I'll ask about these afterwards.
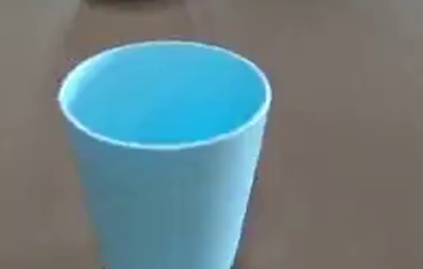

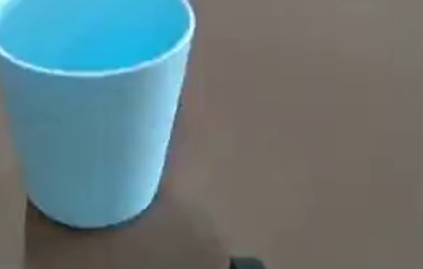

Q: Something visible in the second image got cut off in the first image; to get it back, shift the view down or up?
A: Down
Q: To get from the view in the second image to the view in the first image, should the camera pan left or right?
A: Left
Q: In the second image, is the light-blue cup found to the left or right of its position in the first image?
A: Left
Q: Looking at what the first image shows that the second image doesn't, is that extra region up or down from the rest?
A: Up
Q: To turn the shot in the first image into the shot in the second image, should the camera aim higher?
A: No
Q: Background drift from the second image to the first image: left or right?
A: Right
